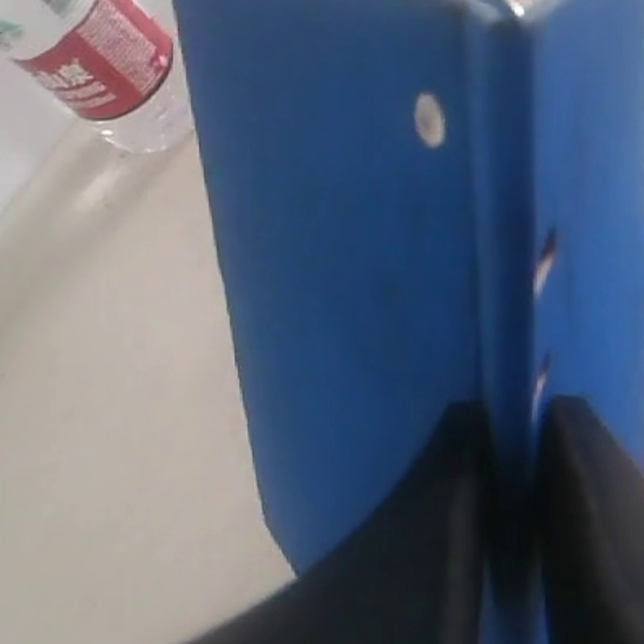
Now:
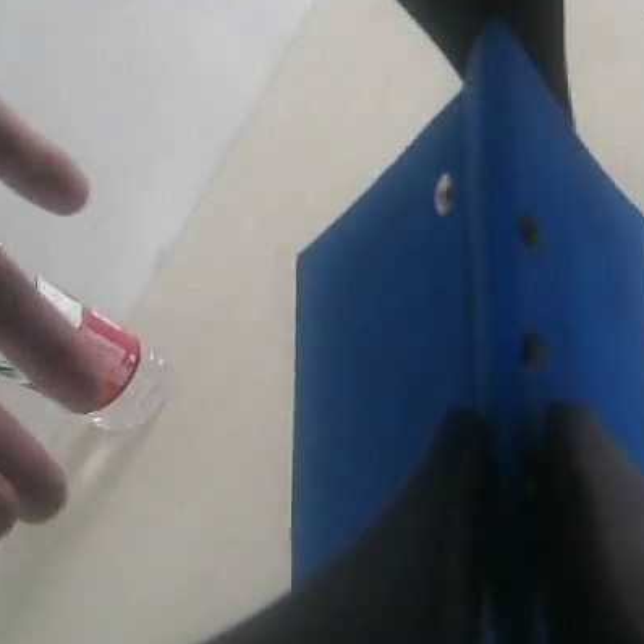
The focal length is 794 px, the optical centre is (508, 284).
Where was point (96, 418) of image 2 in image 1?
[105, 130]
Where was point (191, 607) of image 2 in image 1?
[207, 390]
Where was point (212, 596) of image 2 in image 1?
[235, 382]
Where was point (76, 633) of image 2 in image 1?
[57, 390]
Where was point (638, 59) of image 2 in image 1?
out of view
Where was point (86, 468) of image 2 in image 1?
[87, 192]
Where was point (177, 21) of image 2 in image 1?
out of view
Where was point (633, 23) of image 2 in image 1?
out of view
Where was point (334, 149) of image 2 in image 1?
out of view
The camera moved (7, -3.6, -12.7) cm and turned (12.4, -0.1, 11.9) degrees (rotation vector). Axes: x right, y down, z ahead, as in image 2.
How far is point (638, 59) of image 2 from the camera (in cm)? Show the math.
In image 1: out of view, so can't triangulate
Depth by eye ≈ 58.9 cm
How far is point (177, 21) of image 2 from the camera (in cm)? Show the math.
In image 1: out of view, so can't triangulate
Depth by eye ≈ 66.0 cm
